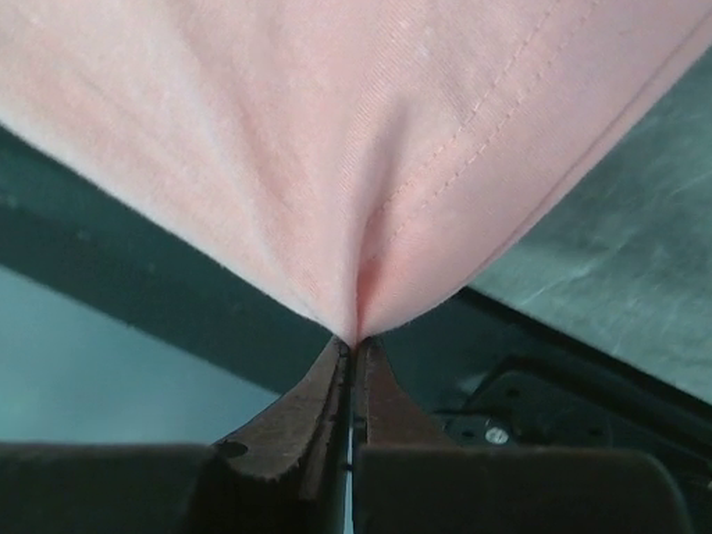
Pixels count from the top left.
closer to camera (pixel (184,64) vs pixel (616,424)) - Pixel (184,64)
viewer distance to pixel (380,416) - 3.5 inches
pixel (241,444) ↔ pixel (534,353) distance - 6.9 inches
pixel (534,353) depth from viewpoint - 8.8 inches
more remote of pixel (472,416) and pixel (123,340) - Pixel (123,340)
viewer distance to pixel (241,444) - 3.0 inches
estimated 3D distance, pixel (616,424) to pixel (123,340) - 10.0 inches
